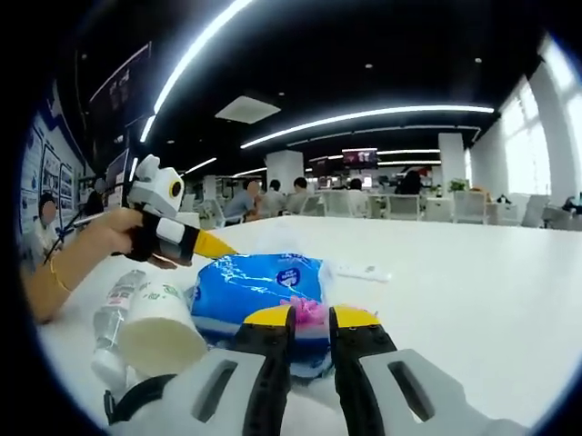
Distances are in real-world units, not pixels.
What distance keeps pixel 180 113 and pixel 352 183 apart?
363.4 centimetres

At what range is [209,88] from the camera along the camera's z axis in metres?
2.282

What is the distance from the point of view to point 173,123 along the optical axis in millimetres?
3085

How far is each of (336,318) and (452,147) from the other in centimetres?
624.9

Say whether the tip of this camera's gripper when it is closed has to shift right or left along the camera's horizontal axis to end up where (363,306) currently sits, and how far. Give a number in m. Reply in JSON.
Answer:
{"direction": "right", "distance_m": 0.053}

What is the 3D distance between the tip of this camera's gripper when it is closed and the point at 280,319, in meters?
0.047

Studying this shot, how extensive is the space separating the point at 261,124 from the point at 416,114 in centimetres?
383.2

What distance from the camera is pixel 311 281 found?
147 mm

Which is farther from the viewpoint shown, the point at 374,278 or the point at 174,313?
the point at 374,278

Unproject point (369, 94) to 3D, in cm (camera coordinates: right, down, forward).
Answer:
(110.7, -236.0, 289.7)

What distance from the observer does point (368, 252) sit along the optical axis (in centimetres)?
40.9

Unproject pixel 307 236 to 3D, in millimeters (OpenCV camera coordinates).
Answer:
(-6, 47, 581)

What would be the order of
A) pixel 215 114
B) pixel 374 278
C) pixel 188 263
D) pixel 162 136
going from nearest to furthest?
pixel 188 263
pixel 374 278
pixel 215 114
pixel 162 136

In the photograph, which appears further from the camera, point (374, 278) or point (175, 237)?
point (374, 278)

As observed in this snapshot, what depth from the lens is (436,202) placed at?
2.379 meters

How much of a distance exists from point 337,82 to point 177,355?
3.491 meters

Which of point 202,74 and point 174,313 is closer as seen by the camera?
point 174,313

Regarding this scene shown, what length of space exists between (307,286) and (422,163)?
5.689m

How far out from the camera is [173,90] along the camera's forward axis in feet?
6.454

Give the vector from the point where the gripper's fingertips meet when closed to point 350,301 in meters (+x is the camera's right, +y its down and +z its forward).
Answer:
(0.040, 0.046, 0.098)

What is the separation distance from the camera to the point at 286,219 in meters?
0.954

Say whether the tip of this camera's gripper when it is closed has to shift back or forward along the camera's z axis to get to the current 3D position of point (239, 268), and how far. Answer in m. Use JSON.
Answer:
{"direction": "forward", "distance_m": 0.025}

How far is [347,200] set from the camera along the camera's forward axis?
8.348 ft

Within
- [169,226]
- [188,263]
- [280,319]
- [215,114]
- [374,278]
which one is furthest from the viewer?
[215,114]

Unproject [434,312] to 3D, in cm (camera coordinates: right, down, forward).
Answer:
(14.4, 10.6, 17.2)

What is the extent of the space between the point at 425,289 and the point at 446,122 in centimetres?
561.2

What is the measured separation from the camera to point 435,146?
4.323 m
